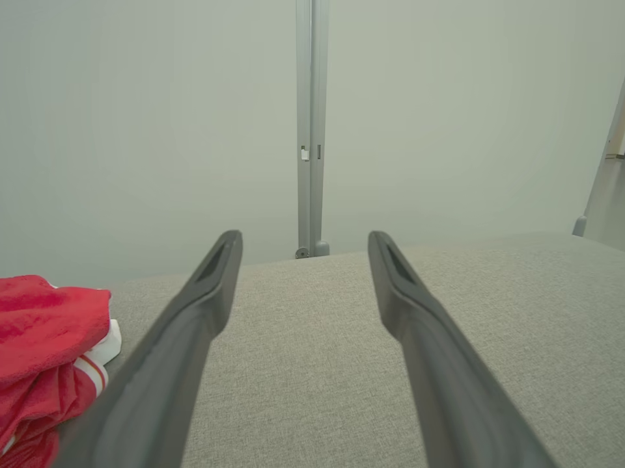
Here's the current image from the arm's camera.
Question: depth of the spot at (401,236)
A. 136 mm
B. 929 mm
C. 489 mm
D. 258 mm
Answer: B. 929 mm

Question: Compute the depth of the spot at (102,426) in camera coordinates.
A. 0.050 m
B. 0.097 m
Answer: A. 0.050 m

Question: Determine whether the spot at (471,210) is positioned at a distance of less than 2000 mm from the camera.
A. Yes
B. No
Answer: A. Yes

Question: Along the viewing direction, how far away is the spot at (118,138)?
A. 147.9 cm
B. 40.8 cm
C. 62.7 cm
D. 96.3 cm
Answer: C. 62.7 cm

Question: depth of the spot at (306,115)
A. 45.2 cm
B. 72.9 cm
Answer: B. 72.9 cm

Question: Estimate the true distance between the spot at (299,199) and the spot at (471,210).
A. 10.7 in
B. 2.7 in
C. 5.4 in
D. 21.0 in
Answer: D. 21.0 in

